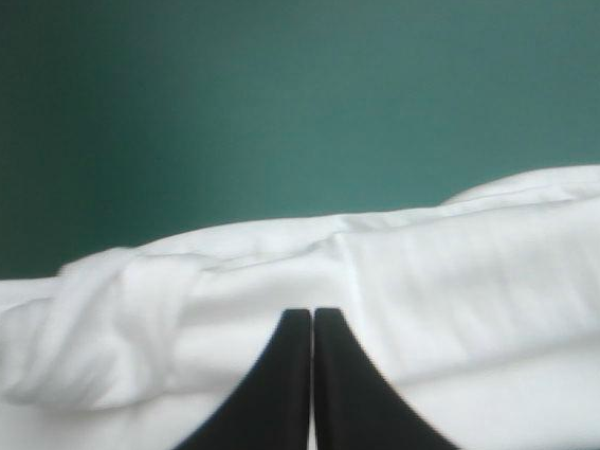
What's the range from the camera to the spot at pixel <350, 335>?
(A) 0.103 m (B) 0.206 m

A

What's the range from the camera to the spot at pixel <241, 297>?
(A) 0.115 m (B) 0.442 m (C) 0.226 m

C

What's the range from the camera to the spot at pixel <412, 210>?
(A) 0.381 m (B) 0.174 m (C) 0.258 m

C

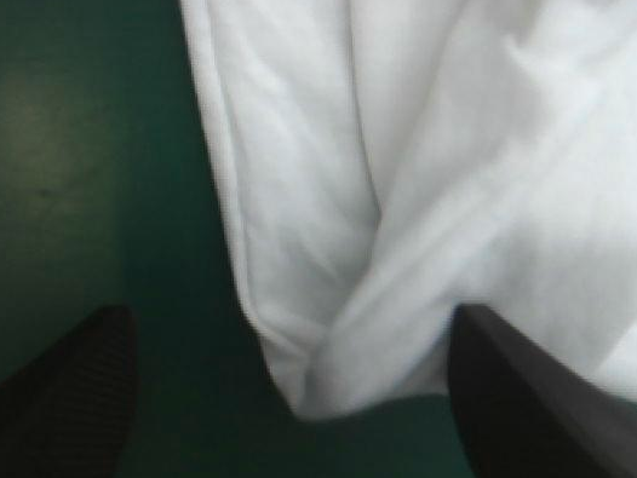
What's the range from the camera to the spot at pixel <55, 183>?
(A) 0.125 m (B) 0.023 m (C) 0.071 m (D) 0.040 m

A

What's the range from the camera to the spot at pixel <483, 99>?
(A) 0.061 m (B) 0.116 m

B

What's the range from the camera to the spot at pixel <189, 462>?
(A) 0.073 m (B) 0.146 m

B

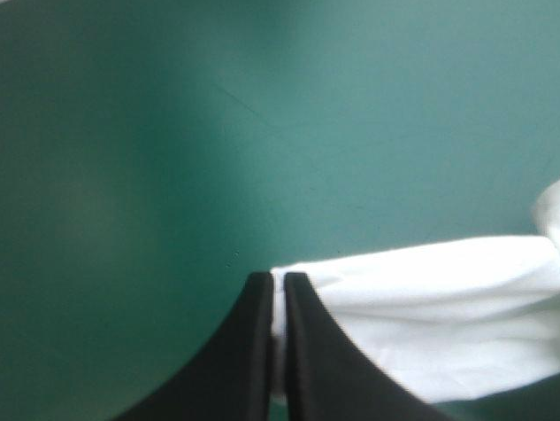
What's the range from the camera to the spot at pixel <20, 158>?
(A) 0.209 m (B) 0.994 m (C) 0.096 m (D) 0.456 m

D

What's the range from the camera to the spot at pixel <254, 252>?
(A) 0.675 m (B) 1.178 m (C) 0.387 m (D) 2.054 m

C

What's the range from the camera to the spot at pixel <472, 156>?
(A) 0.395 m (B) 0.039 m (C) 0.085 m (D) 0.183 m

A

